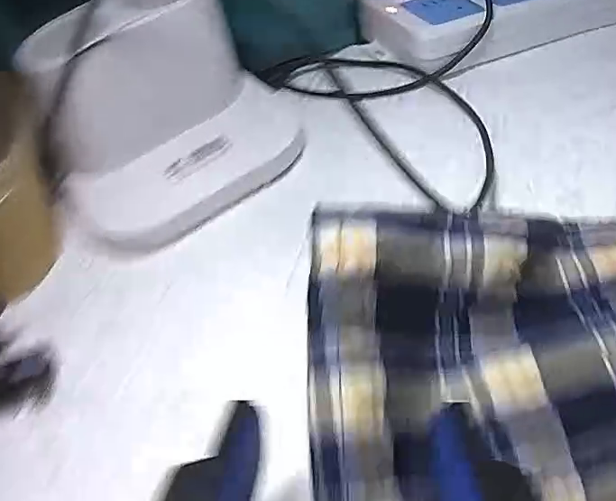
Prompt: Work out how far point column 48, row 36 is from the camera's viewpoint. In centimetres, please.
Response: 19.3 centimetres

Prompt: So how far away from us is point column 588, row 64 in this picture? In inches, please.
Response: 9.0 inches

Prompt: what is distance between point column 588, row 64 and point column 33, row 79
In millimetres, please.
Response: 243 millimetres

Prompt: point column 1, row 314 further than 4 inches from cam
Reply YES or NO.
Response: YES

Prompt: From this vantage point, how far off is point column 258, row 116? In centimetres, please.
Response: 21.6 centimetres

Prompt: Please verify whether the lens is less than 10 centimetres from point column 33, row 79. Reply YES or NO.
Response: NO

